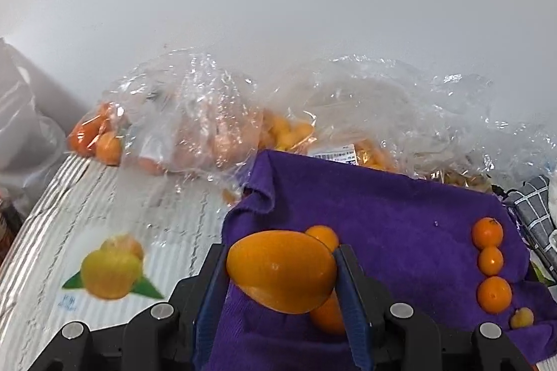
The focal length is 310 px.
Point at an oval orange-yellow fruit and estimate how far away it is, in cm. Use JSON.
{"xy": [284, 270], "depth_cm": 10.0}
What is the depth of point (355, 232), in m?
0.300
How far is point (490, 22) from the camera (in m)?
0.334
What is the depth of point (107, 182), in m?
0.290
